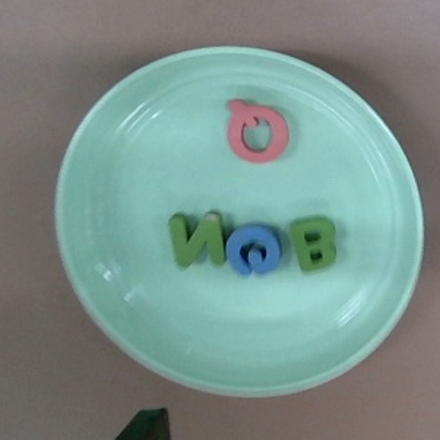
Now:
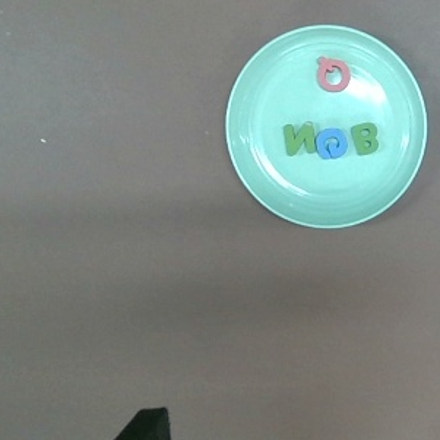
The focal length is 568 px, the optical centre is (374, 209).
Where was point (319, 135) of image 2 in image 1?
[232, 234]
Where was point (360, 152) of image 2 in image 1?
[305, 267]
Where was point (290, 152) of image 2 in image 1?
[181, 261]
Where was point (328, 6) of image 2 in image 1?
[247, 2]
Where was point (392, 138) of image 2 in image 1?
[361, 241]
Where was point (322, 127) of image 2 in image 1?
[238, 222]
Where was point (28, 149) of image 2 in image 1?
out of view
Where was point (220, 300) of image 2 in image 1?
out of view
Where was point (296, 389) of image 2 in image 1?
out of view
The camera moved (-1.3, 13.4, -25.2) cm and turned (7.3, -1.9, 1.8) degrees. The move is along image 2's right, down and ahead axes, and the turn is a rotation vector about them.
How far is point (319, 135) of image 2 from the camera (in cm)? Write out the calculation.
Match in image 1: (232, 234)
Lens distortion: small
Corrected for the turn = (232, 234) rotated by (-7.3, 1.9, -1.8) degrees = (252, 311)
Disparity in y = 311 - 135 = 176 px
Pixels from centre = 311 - 209 = 102 px
Depth = (focal length * move down - pixels from centre * move ahead) / disparity = (568 * 13.4 - 102 * (-25.2)) / 176 = (7611.2 - (-2570.4)) / 176 = 10181.6 / 176 = 57.9 cm
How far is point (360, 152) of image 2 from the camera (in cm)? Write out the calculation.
Match in image 1: (305, 267)
Lens distortion: small
Corrected for the turn = (305, 267) rotated by (-7.3, 1.9, -1.8) degrees = (326, 343)
Disparity in y = 343 - 152 = 191 px
Pixels from centre = 343 - 209 = 134 px
Depth = (focal length * move down - pixels from centre * move ahead) / disparity = (568 * 13.4 - 134 * (-25.2)) / 191 = (7611.2 - (-3376.8)) / 191 = 10988 / 191 = 57.5 cm
